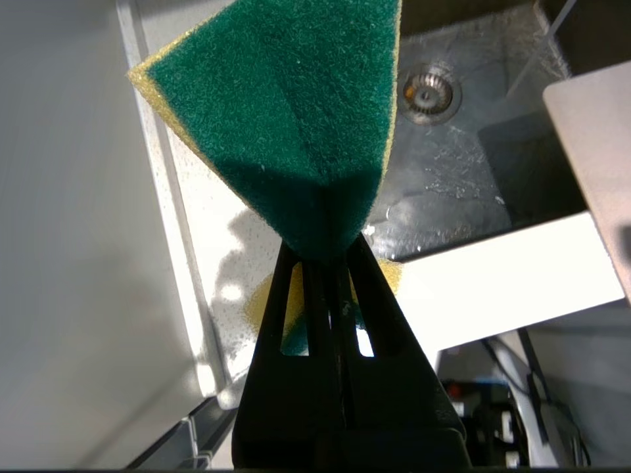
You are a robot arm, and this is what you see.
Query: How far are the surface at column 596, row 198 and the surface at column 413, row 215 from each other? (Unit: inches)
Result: 10.7 inches.
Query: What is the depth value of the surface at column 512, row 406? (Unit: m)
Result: 1.130 metres.
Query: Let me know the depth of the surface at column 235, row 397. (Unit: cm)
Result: 45.7 centimetres.
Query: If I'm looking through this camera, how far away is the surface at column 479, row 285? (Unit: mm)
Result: 483 millimetres.
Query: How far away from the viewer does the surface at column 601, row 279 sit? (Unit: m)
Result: 0.487 metres.
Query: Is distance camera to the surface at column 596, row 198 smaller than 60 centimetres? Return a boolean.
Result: True
